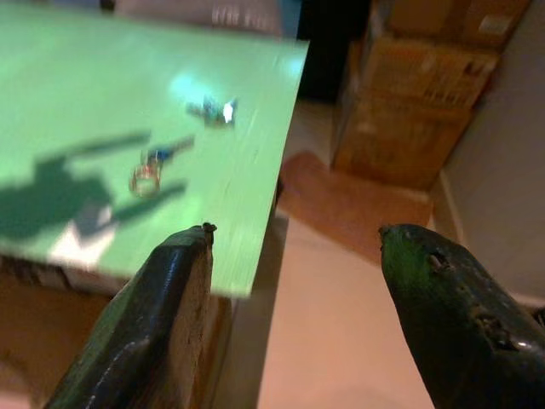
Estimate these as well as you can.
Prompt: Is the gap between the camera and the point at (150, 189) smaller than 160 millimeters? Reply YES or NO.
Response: NO.

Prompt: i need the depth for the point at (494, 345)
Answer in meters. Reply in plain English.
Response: The point at (494, 345) has a depth from the camera of 0.057 meters.

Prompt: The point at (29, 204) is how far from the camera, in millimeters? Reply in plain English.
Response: The point at (29, 204) appears at a camera distance of 275 millimeters.

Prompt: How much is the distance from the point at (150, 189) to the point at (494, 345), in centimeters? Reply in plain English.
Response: The real-world distance between the point at (150, 189) and the point at (494, 345) is approximately 27.8 centimeters.

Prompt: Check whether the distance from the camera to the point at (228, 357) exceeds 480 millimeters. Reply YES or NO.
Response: YES.

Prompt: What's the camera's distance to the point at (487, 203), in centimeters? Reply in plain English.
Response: The point at (487, 203) has a depth from the camera of 82.5 centimeters.

